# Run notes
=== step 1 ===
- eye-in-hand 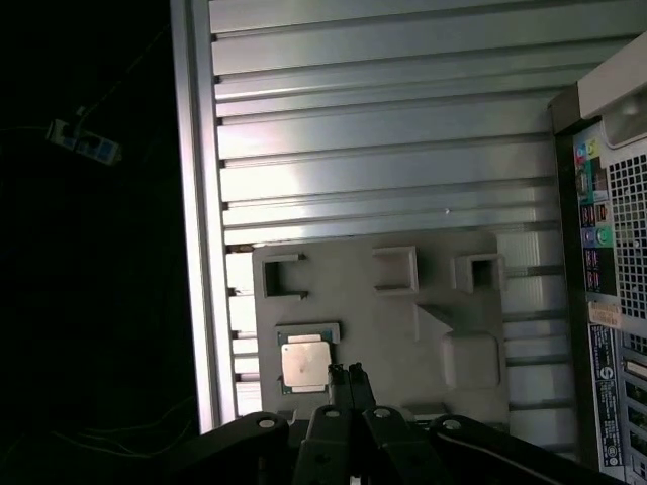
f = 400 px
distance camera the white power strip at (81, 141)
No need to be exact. 123 centimetres
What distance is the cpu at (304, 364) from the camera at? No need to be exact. 34 centimetres
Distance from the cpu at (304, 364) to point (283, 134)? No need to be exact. 21 centimetres
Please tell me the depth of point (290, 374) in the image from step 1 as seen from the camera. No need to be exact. 35 centimetres
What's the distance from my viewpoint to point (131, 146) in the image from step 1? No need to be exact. 122 centimetres
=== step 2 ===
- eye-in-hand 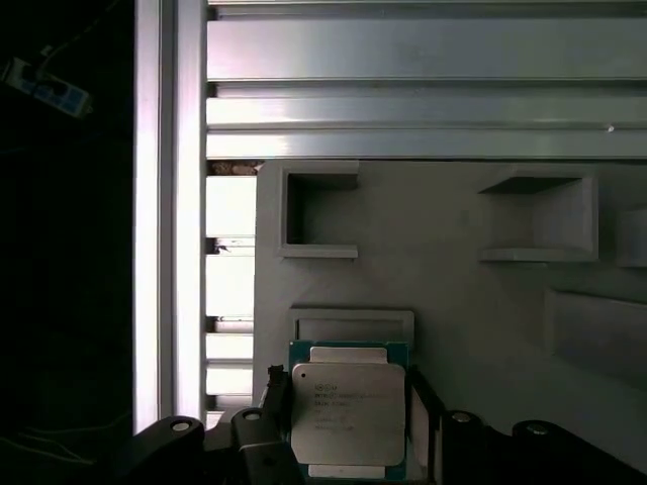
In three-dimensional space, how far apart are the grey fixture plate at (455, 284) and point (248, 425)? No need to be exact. 13 centimetres
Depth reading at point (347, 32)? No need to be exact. 20 centimetres
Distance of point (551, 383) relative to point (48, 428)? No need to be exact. 125 centimetres
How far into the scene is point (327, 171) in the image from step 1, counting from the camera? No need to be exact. 37 centimetres
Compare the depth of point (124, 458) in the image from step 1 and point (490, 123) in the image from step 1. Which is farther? point (124, 458) in the image from step 1
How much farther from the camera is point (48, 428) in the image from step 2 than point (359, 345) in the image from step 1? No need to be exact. 69 centimetres
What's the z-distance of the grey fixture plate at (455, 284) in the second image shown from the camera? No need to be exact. 19 centimetres
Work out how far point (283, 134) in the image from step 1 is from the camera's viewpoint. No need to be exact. 37 centimetres
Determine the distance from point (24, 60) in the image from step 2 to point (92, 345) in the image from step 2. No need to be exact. 76 centimetres
